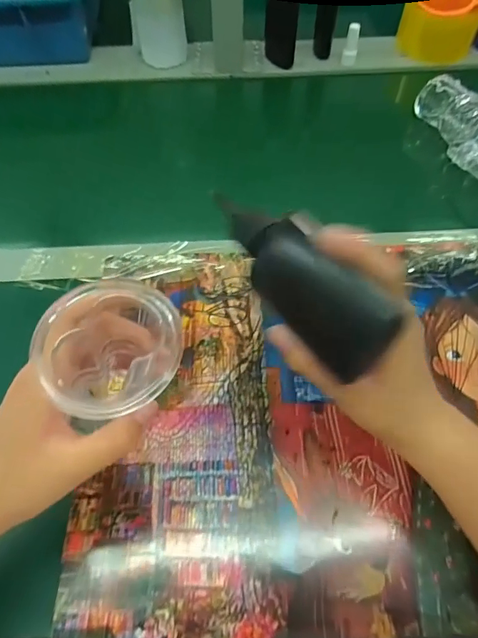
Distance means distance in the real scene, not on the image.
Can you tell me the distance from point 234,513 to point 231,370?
117mm

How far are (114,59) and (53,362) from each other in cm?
59.2

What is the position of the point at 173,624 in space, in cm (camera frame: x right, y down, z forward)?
(-4.4, 20.6, 29.1)

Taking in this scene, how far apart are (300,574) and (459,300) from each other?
0.283 m

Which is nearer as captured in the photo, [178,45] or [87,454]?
[87,454]

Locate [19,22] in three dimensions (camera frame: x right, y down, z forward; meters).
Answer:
(-0.285, -0.385, 0.561)

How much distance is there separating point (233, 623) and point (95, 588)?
98 millimetres

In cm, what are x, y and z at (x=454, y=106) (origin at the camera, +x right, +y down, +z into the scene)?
(25.7, -25.3, 51.4)

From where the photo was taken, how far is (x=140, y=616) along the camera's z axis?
0.292 m

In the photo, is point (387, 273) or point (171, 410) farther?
point (171, 410)

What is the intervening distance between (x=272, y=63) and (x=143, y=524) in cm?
61.6

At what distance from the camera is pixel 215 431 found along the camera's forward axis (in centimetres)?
35.7

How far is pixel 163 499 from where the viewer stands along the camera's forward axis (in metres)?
0.330

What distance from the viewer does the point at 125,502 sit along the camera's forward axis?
330 mm

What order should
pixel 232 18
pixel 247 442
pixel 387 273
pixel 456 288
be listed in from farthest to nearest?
pixel 232 18, pixel 456 288, pixel 247 442, pixel 387 273

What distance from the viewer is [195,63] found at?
24.55 inches

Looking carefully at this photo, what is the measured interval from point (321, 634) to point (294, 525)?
0.222ft

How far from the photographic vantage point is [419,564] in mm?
307

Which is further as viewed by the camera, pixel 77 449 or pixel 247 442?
pixel 247 442

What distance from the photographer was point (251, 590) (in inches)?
11.80

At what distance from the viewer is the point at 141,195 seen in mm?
882

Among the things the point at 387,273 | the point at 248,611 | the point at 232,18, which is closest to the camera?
the point at 387,273

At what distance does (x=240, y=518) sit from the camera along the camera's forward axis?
1.062ft
